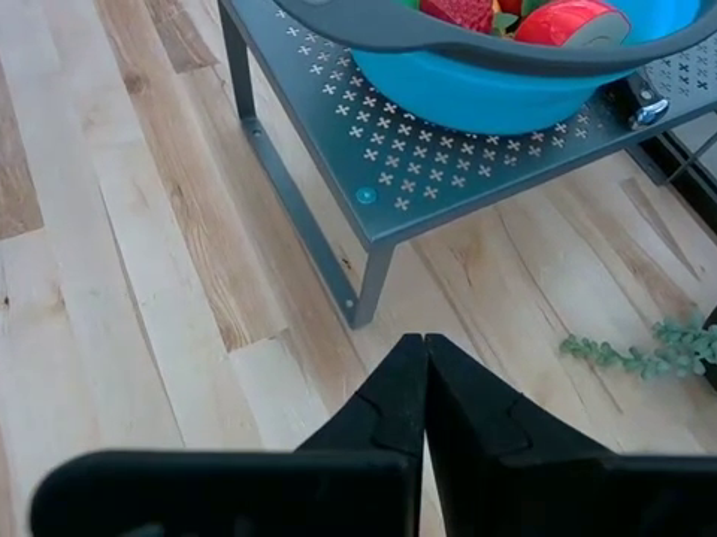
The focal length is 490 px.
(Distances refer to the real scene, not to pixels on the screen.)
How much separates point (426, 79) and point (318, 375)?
0.204m

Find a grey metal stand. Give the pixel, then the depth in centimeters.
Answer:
(498, 155), 24.7 centimeters

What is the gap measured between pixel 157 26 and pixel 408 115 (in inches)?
13.29

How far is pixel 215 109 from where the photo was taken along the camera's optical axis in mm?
426

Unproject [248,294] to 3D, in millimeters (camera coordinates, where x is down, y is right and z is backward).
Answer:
(19, -78, -352)

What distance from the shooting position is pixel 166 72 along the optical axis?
1.449 ft

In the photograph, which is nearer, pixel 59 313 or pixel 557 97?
pixel 557 97

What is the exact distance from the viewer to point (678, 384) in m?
0.341

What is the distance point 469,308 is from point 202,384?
19.4cm

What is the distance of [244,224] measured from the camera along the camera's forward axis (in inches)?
14.86

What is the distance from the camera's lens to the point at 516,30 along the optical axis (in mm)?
222

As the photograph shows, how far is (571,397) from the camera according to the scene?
0.332m

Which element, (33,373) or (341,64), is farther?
(33,373)

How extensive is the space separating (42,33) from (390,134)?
39.3 cm

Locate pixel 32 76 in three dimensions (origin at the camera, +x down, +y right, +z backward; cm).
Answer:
(-16.6, -28.1, -42.8)

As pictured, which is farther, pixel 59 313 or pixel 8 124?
pixel 8 124

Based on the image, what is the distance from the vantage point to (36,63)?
17.15 inches

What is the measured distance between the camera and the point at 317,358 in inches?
13.16
